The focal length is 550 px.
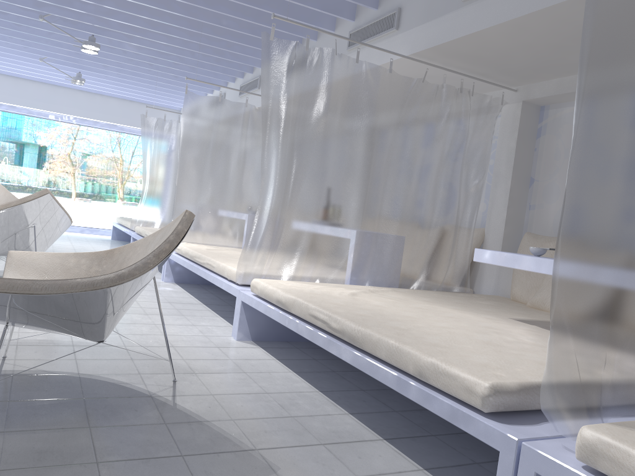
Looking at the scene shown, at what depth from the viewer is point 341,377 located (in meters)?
2.82

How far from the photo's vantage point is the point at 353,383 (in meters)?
2.75

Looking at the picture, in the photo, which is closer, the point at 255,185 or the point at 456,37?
the point at 456,37

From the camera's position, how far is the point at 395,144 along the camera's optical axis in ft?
12.5

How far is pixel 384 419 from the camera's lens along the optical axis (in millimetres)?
2293

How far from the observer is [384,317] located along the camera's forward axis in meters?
2.43

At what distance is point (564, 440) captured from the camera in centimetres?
144

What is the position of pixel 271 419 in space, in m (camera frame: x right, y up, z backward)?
(-0.18, -0.70, -2.13)

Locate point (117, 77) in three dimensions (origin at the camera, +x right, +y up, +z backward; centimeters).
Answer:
(-291, 234, -799)

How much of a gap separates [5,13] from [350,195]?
463 cm

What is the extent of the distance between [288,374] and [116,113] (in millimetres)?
8240

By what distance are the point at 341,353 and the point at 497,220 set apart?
250 centimetres

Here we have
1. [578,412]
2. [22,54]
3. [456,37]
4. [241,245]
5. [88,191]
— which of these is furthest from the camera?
[88,191]

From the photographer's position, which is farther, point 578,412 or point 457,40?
point 457,40

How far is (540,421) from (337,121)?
242 cm

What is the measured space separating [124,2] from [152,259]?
3.91 meters

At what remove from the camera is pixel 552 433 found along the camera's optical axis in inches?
58.4

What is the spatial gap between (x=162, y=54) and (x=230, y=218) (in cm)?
242

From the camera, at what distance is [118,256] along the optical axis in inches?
102

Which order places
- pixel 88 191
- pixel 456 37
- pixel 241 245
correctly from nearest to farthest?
pixel 456 37 < pixel 241 245 < pixel 88 191

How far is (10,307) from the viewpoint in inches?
71.8

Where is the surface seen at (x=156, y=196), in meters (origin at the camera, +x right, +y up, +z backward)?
(-2.17, 0.56, -7.41)
